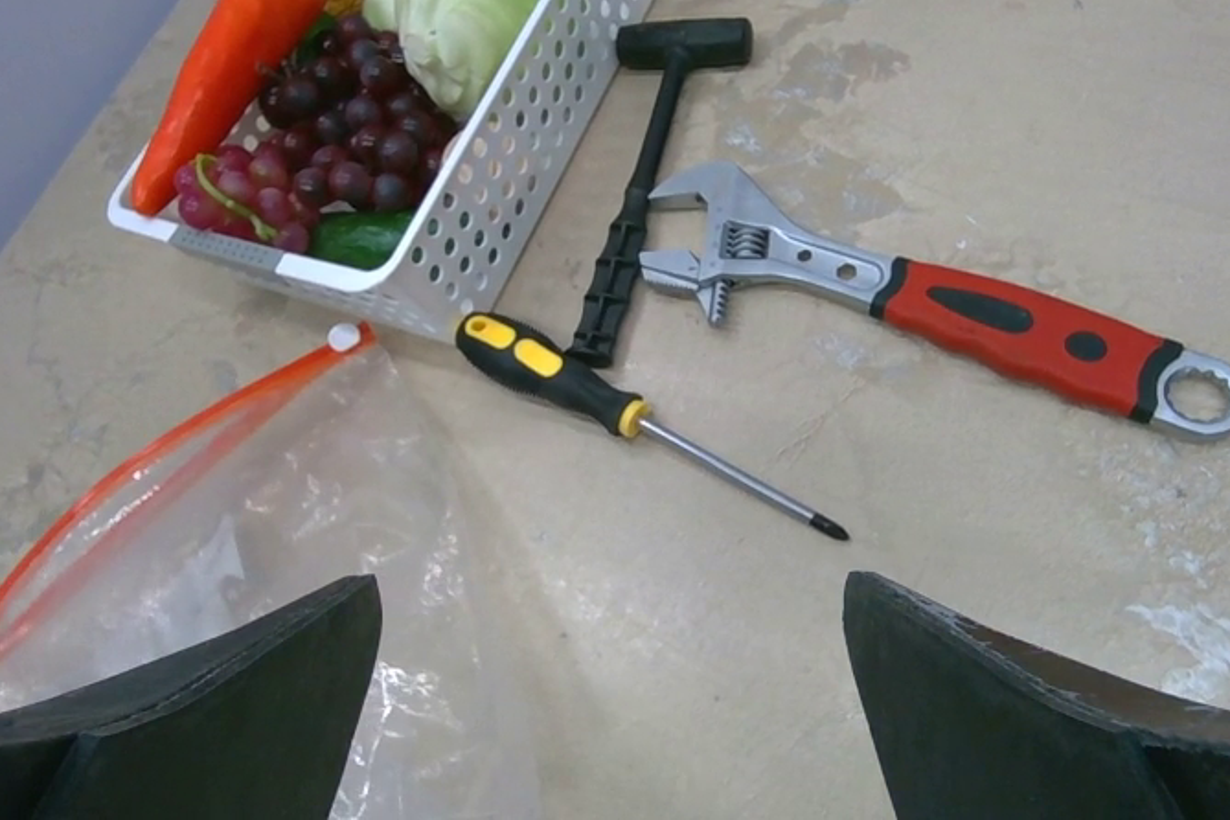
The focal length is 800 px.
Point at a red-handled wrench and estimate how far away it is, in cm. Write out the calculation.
Position in the image: (1043, 341)
Opposite edges: (709, 238), (1209, 439)
Size in pixels = √((1209 − 709)² + (439 − 238)²) = 539 px
True size ≈ 20.7 cm
Distance from the camera = focal length × true size ÷ size in pixels = 800 × 20.7 ÷ 539 = 30.7 cm
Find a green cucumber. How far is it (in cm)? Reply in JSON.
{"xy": [357, 239], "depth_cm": 40.7}
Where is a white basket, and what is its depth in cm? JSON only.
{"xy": [438, 282], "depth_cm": 36.4}
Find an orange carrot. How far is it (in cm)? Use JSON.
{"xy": [269, 6], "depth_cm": 41.9}
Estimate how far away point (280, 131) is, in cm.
44.2
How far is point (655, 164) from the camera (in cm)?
40.5
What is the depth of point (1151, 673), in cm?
26.0
